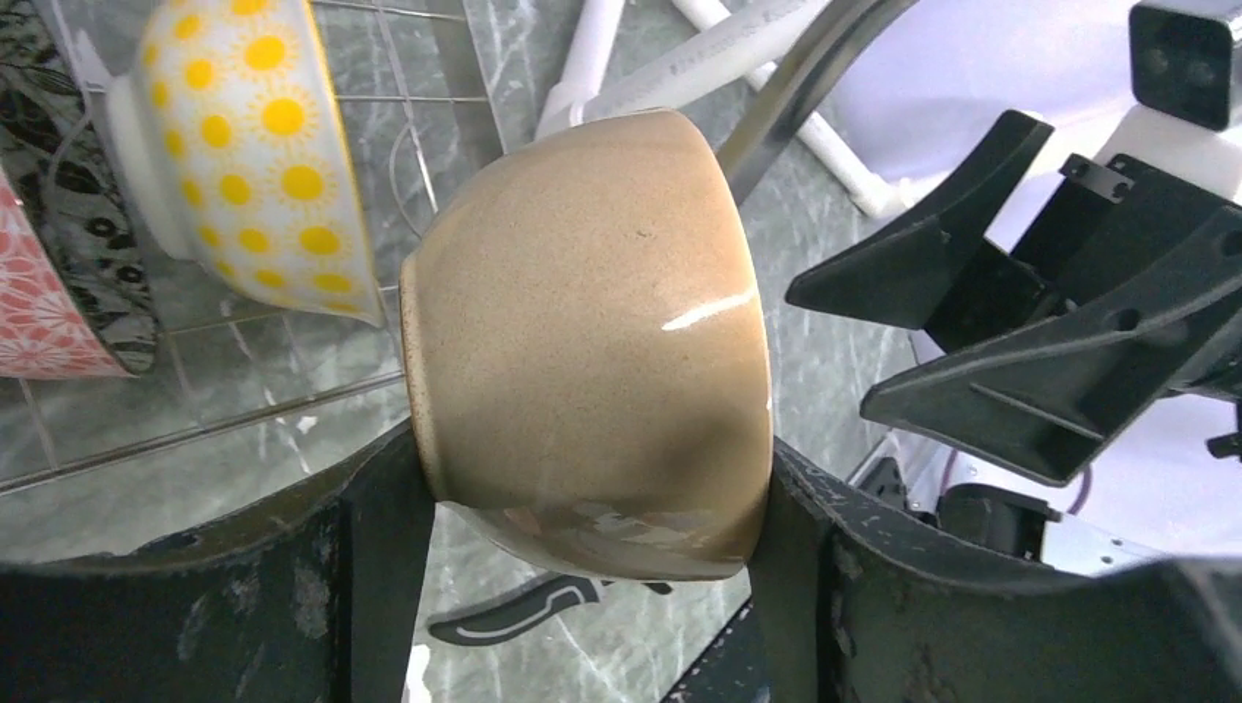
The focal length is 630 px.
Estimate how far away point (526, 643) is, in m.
0.344
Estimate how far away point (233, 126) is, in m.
0.157
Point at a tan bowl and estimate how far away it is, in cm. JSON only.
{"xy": [588, 374], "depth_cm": 10.6}
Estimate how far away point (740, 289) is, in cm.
10.4
